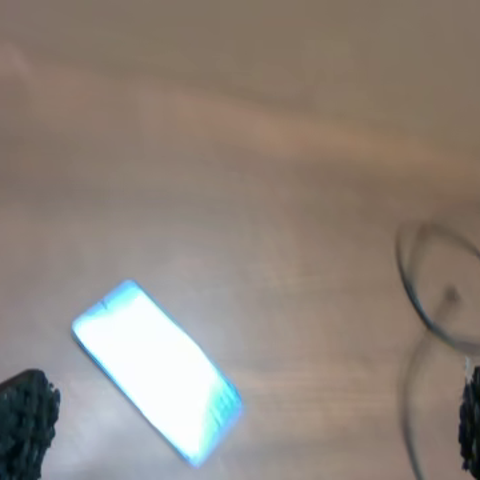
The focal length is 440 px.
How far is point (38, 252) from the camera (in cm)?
41.4
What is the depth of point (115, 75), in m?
0.54
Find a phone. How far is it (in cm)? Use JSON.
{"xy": [160, 368], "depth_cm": 41.2}
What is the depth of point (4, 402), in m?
0.08
